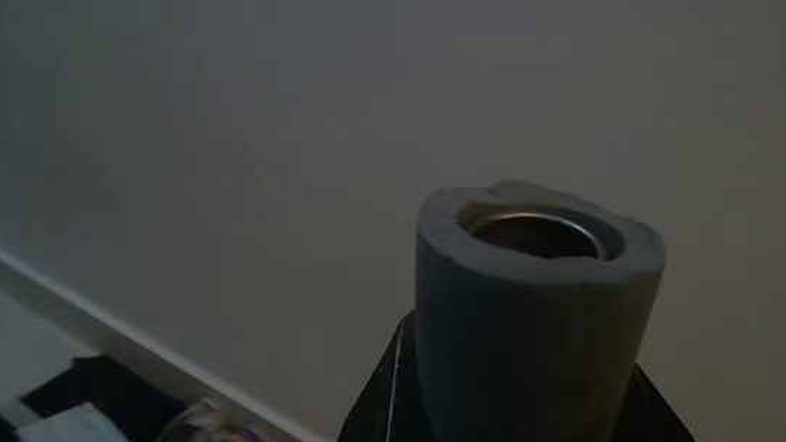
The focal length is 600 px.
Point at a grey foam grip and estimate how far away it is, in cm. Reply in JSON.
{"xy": [527, 338], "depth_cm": 6.0}
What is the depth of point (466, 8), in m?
0.482
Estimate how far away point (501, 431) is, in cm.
6.2
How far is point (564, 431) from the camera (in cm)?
6.2
